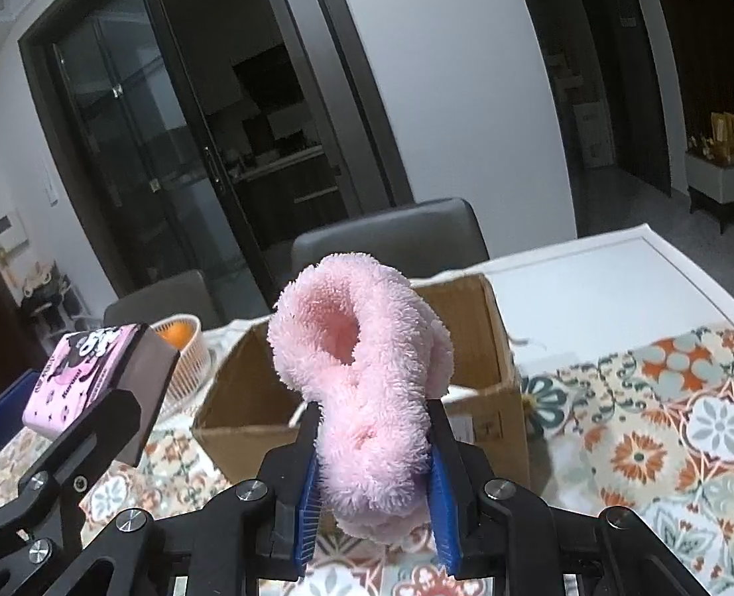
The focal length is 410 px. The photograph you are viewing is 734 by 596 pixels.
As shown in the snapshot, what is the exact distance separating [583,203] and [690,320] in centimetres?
251.2

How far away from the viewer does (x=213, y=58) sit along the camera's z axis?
3.057m

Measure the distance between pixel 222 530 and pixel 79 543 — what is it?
0.047m

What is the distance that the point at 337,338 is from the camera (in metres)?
0.129

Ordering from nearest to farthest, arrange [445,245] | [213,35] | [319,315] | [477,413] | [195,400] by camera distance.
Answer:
[319,315]
[477,413]
[195,400]
[445,245]
[213,35]

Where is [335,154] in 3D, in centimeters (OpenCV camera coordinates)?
(-13.3, -60.7, 166.0)

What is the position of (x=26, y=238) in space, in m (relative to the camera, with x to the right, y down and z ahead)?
(-1.998, -0.357, 1.767)

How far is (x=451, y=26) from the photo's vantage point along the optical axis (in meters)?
1.132

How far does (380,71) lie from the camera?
1.245 m

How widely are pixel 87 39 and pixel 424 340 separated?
2202 millimetres

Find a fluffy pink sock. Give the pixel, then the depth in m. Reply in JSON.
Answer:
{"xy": [367, 378], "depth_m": 0.105}

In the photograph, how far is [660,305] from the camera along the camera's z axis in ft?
1.388

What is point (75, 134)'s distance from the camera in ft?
5.089

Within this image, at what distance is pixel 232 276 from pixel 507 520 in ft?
6.339

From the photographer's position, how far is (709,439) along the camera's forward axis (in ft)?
0.826

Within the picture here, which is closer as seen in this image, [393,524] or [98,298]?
[393,524]

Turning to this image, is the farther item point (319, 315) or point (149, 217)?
point (149, 217)

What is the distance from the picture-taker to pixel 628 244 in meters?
0.567

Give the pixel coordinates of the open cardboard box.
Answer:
(490, 378)
